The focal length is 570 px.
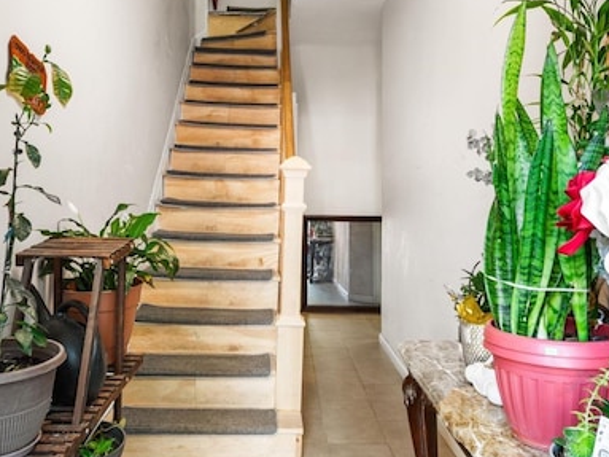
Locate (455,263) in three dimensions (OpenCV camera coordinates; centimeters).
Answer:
(66, 15, 252)

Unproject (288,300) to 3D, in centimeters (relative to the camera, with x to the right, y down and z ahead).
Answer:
(-8, 33, 270)

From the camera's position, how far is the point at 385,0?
4.28 metres

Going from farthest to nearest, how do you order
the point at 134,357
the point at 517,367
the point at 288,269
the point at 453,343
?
the point at 288,269
the point at 134,357
the point at 453,343
the point at 517,367

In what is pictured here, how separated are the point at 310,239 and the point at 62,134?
427cm

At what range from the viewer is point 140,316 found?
119 inches

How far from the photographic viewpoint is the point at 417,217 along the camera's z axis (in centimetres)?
332

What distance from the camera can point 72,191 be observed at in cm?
217

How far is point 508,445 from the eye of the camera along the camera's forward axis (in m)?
1.02

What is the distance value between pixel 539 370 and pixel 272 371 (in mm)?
2036

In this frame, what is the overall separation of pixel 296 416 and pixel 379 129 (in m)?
3.44

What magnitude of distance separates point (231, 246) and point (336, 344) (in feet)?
5.41

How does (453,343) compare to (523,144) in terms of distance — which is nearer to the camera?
(523,144)

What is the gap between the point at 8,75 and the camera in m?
1.61

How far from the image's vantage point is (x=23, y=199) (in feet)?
5.79

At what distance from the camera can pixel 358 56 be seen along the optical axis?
5.48m

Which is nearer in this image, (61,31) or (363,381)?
(61,31)

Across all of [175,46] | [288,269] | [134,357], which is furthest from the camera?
[175,46]

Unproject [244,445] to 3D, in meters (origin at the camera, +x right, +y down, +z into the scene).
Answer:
(-0.27, 0.96, 2.60)

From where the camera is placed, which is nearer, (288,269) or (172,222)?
(288,269)

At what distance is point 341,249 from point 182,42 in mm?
2696

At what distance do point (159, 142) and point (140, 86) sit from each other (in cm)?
66

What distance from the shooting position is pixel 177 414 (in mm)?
2669
